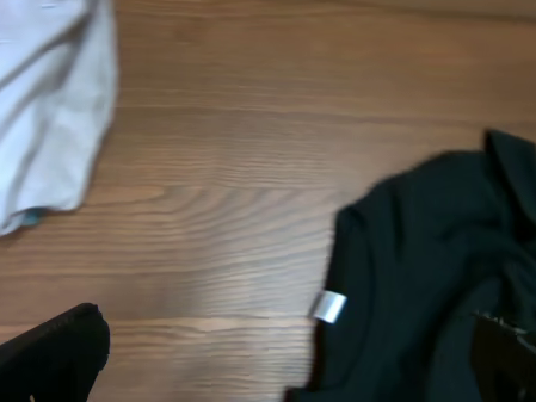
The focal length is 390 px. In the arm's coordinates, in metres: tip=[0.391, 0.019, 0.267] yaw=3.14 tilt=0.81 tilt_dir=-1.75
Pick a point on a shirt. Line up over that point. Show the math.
Shirt: pixel (444, 270)
Spot straight below the gripper: (231, 324)
Error right in the image: about 0.214 m
Error up in the image: about 0.053 m
Image right, in the arm's axes = (cos(yaw), sin(yaw)) = (cos(3.14), sin(3.14)) = (-1.000, 0.002)
Image up, in the arm's axes = (-sin(yaw), cos(yaw)) = (-0.002, -1.000)
Move = error right * image right + error up * image up = 0.214 * (-1.000, 0.002) + 0.053 * (-0.002, -1.000) = (-0.214, -0.053) m
Target = tip + move = (0.391, 0.019) + (-0.214, -0.053) = (0.177, -0.034) m
Distance to move = sqrt((-0.214)^2 + (-0.053)^2) = 0.220 m
Lined up to begin with (within 0.02 m)? 0.220 >= 0.02, so no
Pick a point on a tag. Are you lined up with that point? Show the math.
Tag: pixel (331, 307)
Spot straight below the gripper: (231, 324)
Error right in the image: about 0.088 m
Error up in the image: about 0.015 m
Image right, in the arm's axes = (cos(yaw), sin(yaw)) = (cos(3.14), sin(3.14)) = (-1.000, 0.002)
Image up, in the arm's axes = (-sin(yaw), cos(yaw)) = (-0.002, -1.000)
Move = error right * image right + error up * image up = 0.088 * (-1.000, 0.002) + 0.015 * (-0.002, -1.000) = (-0.088, -0.015) m
Target = tip + move = (0.391, 0.019) + (-0.088, -0.015) = (0.303, 0.004) m
Distance to move = sqrt((-0.088)^2 + (-0.015)^2) = 0.089 m
Lined up (within 0.02 m)? 0.089 >= 0.02, so no
